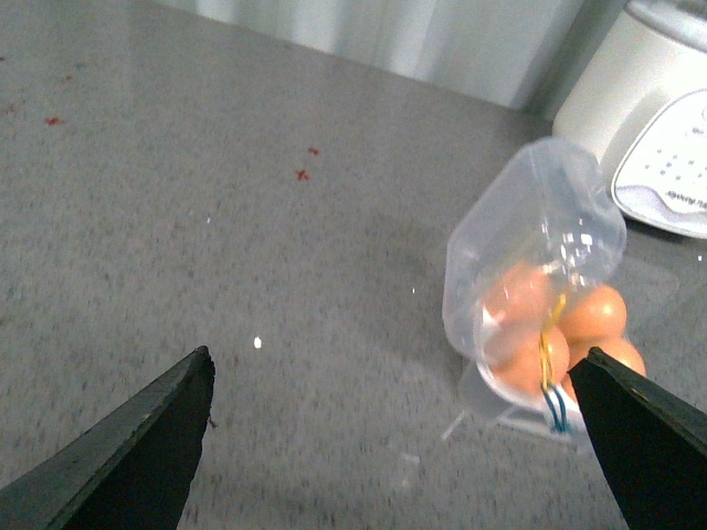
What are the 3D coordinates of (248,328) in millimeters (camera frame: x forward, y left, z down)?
(256, 61, 33)

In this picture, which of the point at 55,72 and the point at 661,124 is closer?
the point at 661,124

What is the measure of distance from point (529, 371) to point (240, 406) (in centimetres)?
14.7

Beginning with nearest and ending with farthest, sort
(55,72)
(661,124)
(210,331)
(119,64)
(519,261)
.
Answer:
(519,261) < (210,331) < (661,124) < (55,72) < (119,64)

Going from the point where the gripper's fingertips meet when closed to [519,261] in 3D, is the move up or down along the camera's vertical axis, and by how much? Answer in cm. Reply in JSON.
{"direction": "up", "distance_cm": 2.6}

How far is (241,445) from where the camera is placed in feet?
0.68

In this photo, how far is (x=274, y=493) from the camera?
196 mm

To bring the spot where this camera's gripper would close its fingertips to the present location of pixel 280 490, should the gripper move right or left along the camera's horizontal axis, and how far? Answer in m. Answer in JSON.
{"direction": "left", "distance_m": 0.041}

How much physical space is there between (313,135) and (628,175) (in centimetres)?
30.8

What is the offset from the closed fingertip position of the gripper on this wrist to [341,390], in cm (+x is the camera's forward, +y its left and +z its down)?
(13.9, 1.5, 4.4)

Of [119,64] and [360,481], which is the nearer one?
[360,481]

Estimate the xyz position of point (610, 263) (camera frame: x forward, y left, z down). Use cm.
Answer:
(16.6, -9.7, -0.3)

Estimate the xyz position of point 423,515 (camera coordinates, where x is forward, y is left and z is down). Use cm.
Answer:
(20.4, -3.3, 11.3)

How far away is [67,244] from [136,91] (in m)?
0.23

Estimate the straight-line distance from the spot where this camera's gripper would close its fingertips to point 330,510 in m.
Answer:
0.13

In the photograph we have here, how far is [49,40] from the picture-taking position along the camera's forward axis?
1.523ft

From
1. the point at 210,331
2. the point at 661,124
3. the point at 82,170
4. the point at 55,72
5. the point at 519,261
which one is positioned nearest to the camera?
the point at 519,261

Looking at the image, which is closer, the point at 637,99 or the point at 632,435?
the point at 632,435

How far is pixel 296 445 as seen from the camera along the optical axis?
21.3 centimetres

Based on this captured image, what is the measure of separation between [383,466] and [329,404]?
0.04 meters

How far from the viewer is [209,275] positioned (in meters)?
0.28

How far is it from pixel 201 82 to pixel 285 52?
0.18 metres

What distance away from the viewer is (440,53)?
0.63 m

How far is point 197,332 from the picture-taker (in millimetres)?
246

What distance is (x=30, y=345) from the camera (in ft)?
0.71

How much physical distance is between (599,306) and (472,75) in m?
0.49

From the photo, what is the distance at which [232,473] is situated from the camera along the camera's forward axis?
0.20m
